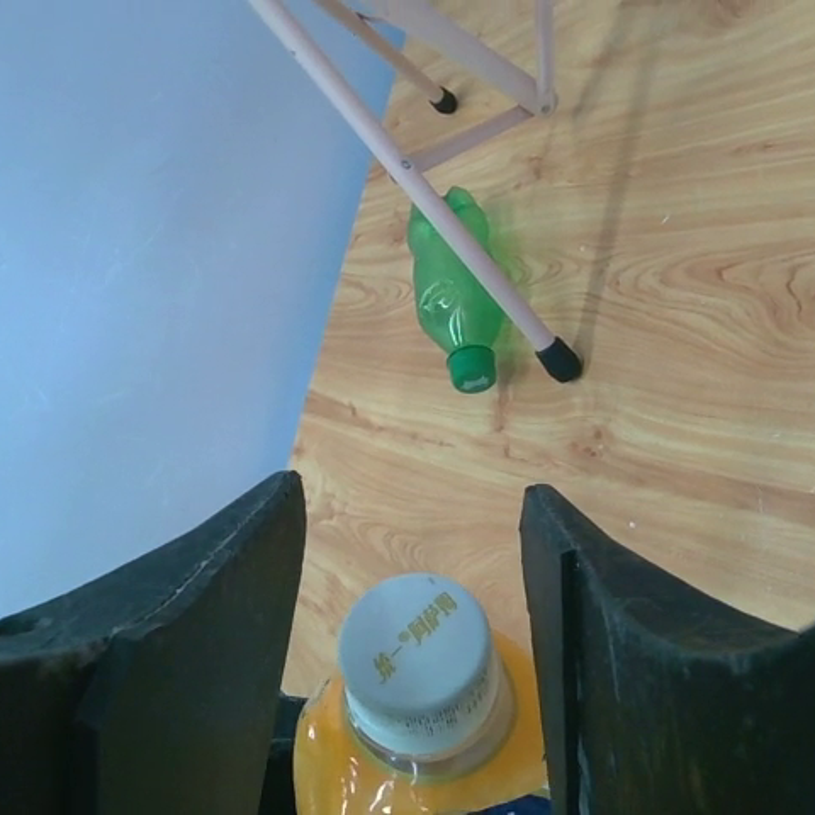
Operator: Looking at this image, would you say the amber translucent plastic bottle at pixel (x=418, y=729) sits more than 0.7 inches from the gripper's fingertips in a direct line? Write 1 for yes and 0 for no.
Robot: 1
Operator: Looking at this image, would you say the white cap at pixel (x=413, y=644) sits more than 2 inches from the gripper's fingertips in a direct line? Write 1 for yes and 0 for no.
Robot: 0
